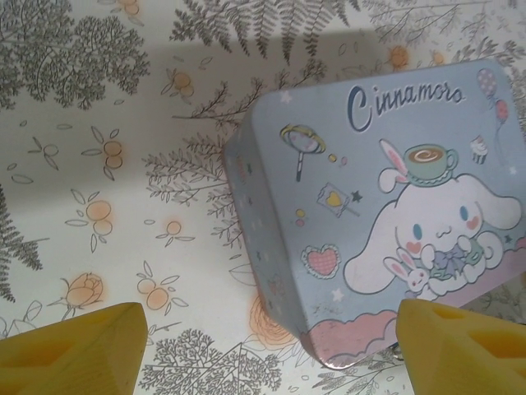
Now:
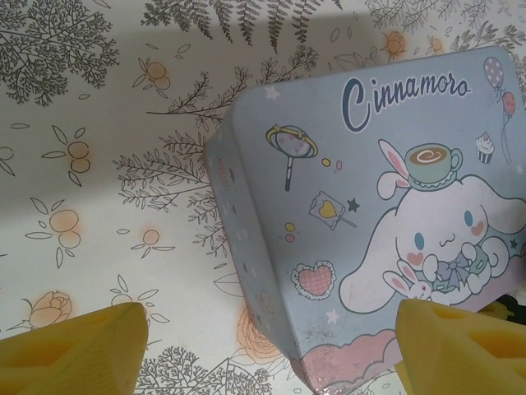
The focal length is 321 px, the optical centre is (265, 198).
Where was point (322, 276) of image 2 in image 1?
[328, 258]
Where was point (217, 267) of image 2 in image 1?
[232, 258]
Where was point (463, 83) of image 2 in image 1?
[458, 91]
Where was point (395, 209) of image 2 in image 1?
[395, 202]
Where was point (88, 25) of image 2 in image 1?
[124, 40]
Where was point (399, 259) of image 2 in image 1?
[398, 247]
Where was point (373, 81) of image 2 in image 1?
[375, 88]
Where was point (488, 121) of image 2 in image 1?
[482, 125]
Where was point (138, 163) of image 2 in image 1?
[164, 161]
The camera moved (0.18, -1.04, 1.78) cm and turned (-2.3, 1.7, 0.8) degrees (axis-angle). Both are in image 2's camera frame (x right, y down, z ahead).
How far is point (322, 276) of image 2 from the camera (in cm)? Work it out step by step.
In image 1: (328, 258)
Lens distortion: small
Corrected for the turn = (328, 258) rotated by (2.3, -1.7, -0.8) degrees = (319, 244)
Parallax in y = 244 − 276 = -32 px
Pixels from centre = 244 − 198 = 46 px
Depth = (focal length × move down − pixels from centre × move ahead) ÷ parallax = (321 × (-1.04) − 46 × 1.78) ÷ (-32) = (-333.84 − 81.88) ÷ (-32) = -415.72 ÷ (-32) = 13.0 cm
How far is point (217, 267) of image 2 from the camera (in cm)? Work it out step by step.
In image 1: (232, 258)
Lens distortion: small
Corrected for the turn = (232, 258) rotated by (2.3, -1.7, -0.8) degrees = (223, 245)
Parallax in y = 245 − 267 = -22 px
Pixels from centre = 245 − 198 = 47 px
Depth = (focal length × move down − pixels from centre × move ahead) ÷ parallax = (321 × (-1.04) − 47 × 1.78) ÷ (-22) = (-333.84 − 83.66) ÷ (-22) = -417.5 ÷ (-22) = 19.0 cm
